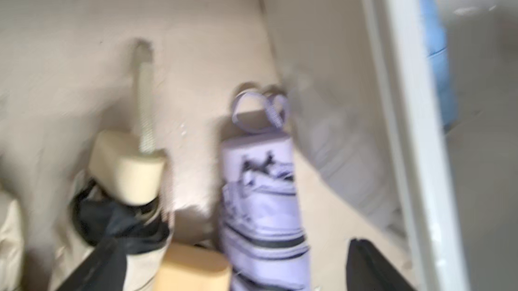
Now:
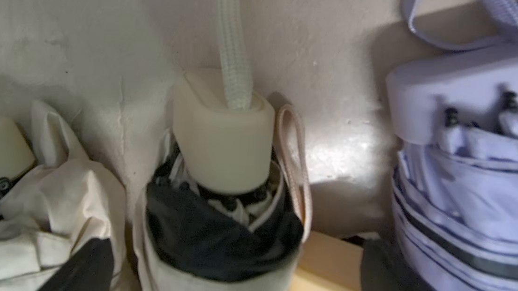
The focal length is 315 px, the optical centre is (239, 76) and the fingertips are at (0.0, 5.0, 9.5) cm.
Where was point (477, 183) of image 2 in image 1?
[256, 199]
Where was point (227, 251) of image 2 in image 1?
[132, 235]
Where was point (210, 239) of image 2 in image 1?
[123, 228]
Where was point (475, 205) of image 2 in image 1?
[254, 210]
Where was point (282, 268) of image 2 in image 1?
[160, 248]
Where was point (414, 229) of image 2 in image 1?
[228, 230]
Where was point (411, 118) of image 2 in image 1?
[230, 167]
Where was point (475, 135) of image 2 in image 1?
[256, 174]
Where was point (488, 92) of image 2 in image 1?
[263, 154]
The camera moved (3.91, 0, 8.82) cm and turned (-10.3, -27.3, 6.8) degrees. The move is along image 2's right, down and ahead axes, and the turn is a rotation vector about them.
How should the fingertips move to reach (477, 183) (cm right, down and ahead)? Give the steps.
Match in image 1: (256, 199)
Lens distortion: small
Corrected for the turn = (256, 199) rotated by (10.3, 27.3, -6.8) degrees = (432, 138)
Disparity in x = 432 - 477 = -45 px
Pixels from centre = 432 - 239 = 193 px
Depth = (focal length · move right - pixels from centre · move ahead) / disparity = (315 · 3.91 - 193 · 8.82) / (-45) = (1231.65 - 1702.26) / (-45) = -470.61 / (-45) = 10.5 cm
Right of the camera ≈ 8.0 cm
Down from the camera ≈ 3.3 cm
Offset = (right, down, depth) - fingertips = (8.0, 3.3, 10.5) - (0.0, 5.0, 9.5) = (8.0, -1.7, 1.0) cm
If I closed now, would that point be between the fingertips? no
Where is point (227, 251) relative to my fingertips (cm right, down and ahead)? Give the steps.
Match in image 1: (132, 235)
Lens distortion: small, but non-square pixels can throw off triangulation
Estimated depth ≈ 8.9 cm
Right of the camera ≈ -0.3 cm
Down from the camera ≈ 4.7 cm
Offset = (right, down, depth) - fingertips = (-0.3, 4.7, 8.9) - (0.0, 5.0, 9.5) = (-0.3, -0.3, -0.6) cm
If I closed now, would that point be between the fingertips? yes
